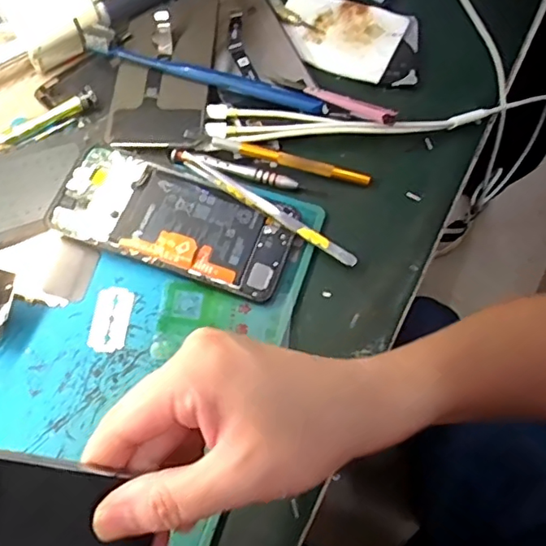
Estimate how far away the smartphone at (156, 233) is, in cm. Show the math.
Opposite edges: (65, 182), (286, 260)
Actual size across the line of sight ≈ 16.0 cm
Apparent size = √((286 - 65)² + (260 - 182)²) = 234 px
Focal length ≈ 550 px
Depth = focal length × actual size / apparent size = 550 × 16.0 / 234 = 37.6 cm
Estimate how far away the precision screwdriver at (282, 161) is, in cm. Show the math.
Opposite edges: (212, 140), (370, 182)
Actual size across the line of sight ≈ 11.9 cm
Apparent size = √((370 - 212)² + (182 - 140)²) = 163 px
Depth = focal length × actual size / apparent size = 550 × 11.9 / 163 = 40.2 cm
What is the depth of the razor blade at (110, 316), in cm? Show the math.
Opposite edges: (118, 287), (103, 353)
Actual size across the line of sight ≈ 4.4 cm
Apparent size = √((118 - 103)² + (353 - 287)²) = 68 px
Depth = focal length × actual size / apparent size = 550 × 4.4 / 68 = 35.6 cm
